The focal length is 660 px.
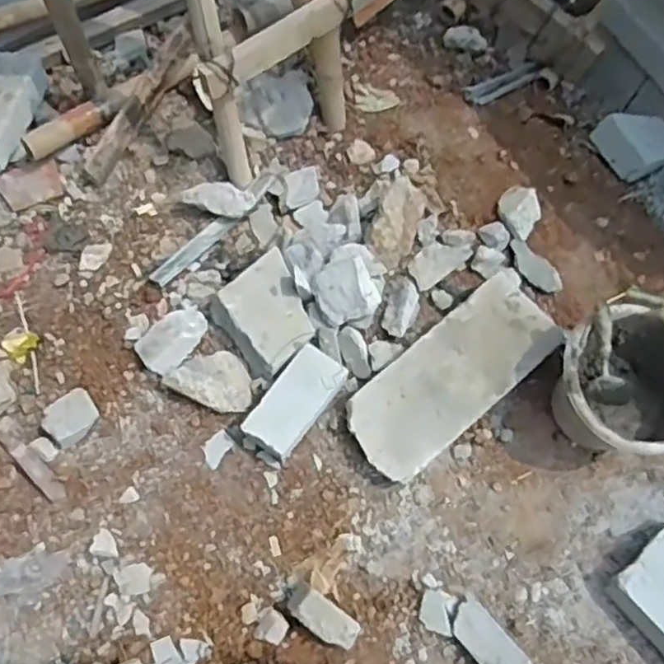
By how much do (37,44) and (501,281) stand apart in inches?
49.52

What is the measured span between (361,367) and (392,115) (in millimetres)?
699

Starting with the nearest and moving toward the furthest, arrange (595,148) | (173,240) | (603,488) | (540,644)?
(540,644) → (603,488) → (173,240) → (595,148)

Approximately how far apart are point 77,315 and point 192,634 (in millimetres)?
731

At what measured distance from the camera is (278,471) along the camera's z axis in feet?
4.416

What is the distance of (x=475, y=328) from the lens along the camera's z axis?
1376 millimetres

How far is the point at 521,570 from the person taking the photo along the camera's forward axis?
129.6 cm

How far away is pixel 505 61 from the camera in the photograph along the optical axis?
1.969 m

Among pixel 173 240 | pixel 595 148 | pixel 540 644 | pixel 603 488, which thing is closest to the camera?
pixel 540 644

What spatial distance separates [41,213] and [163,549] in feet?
2.687

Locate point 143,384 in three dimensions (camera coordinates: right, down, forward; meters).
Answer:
(-0.406, 0.117, 1.395)

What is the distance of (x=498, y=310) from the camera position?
1404mm

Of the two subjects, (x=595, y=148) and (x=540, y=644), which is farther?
(x=595, y=148)

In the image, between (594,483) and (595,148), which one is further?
(595,148)

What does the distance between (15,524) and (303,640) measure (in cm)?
62.9

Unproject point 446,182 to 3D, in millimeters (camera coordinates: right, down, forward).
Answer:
(269, -348, 1659)

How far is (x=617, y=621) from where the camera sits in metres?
1.254

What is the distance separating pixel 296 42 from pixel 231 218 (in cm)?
38.8

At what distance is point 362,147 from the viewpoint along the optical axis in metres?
1.694

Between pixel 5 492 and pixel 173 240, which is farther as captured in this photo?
pixel 173 240

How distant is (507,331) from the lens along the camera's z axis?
139.4cm

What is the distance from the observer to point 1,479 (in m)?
1.316

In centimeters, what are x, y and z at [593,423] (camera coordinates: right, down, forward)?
(47.6, 17.4, 122.9)
